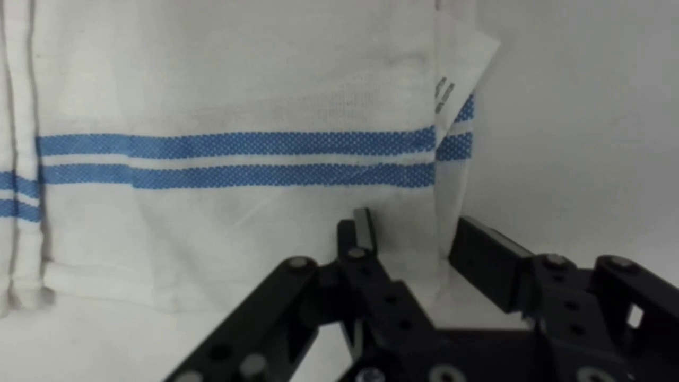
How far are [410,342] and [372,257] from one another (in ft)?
0.15

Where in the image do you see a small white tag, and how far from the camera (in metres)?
[466,58], 0.140 metres

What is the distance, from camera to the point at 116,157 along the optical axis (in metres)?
0.18

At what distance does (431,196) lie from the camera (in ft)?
0.51

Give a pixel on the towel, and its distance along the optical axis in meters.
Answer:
(238, 222), 0.178 meters

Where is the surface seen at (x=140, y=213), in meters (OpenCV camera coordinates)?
(-0.097, 0.010, 0.188)

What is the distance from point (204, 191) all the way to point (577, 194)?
0.15 meters

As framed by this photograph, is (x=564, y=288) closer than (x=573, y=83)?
Yes

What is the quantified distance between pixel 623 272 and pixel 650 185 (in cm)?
4.7

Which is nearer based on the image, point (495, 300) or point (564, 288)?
point (564, 288)

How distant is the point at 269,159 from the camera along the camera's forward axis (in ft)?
0.55

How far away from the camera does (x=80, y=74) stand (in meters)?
0.17

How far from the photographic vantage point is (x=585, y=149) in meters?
0.14

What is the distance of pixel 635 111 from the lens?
5.35 inches

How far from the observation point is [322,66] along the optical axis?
150 millimetres

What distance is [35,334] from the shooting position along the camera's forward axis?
238 mm

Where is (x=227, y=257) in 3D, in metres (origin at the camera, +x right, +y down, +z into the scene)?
(-0.053, 0.030, 0.184)

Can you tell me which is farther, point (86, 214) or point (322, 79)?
point (86, 214)

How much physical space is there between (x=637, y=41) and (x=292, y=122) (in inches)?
4.87
